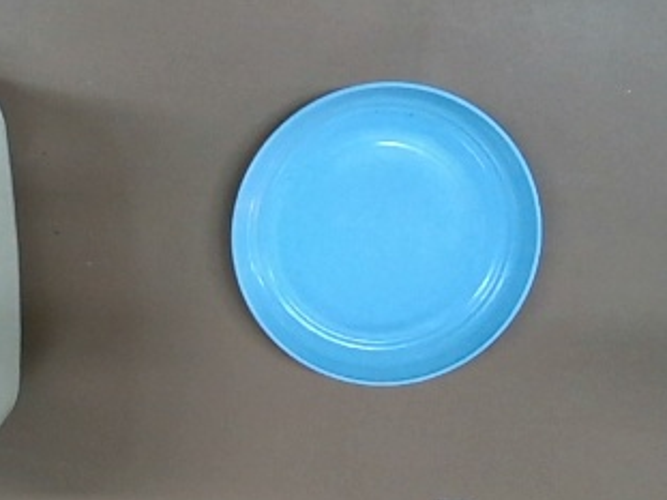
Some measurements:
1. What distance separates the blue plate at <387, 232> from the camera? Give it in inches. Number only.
21.8
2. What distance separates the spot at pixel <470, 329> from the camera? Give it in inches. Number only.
22.3
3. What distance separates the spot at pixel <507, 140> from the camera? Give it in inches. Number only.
20.9
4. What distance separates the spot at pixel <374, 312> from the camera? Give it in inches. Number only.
22.2
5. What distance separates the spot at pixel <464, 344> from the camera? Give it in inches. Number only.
22.4
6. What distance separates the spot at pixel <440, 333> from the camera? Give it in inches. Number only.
22.4
